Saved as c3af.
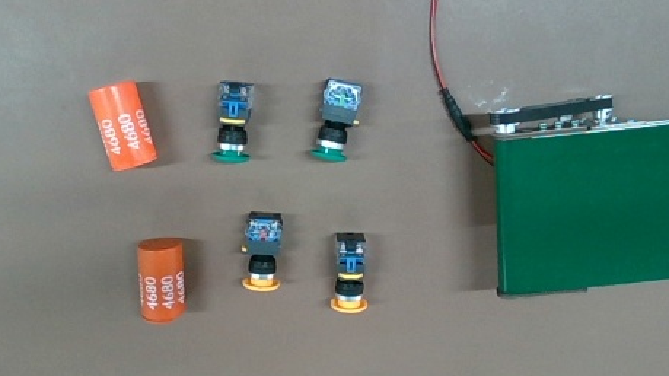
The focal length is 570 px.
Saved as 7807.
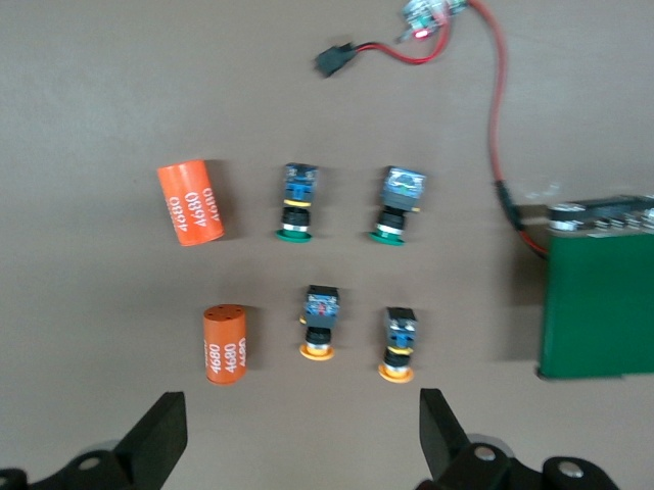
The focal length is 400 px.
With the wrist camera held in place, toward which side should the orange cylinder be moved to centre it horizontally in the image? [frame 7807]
right
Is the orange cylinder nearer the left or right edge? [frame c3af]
left
